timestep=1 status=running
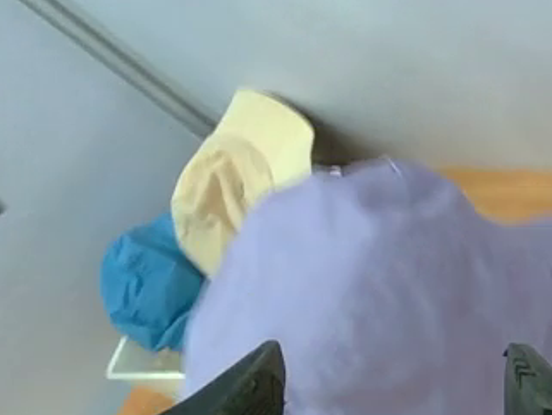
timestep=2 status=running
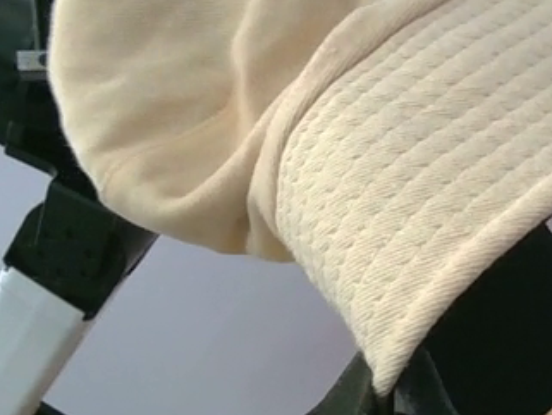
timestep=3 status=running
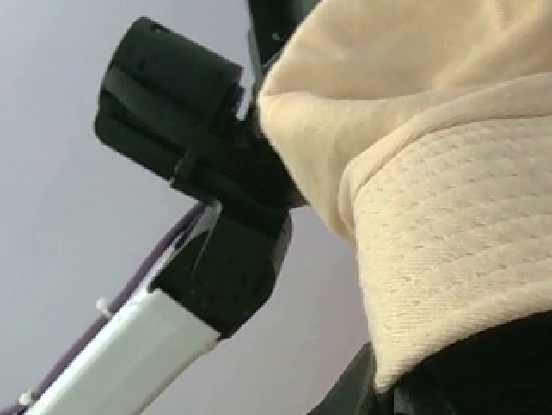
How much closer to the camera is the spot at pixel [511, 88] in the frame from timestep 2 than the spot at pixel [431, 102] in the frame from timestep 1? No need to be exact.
497 mm
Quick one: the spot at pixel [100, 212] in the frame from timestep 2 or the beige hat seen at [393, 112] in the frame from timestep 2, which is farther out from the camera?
The spot at pixel [100, 212] in the frame from timestep 2
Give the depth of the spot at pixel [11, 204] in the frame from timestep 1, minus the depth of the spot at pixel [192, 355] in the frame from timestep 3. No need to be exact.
466 mm
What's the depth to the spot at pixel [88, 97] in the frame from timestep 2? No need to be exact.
171 mm
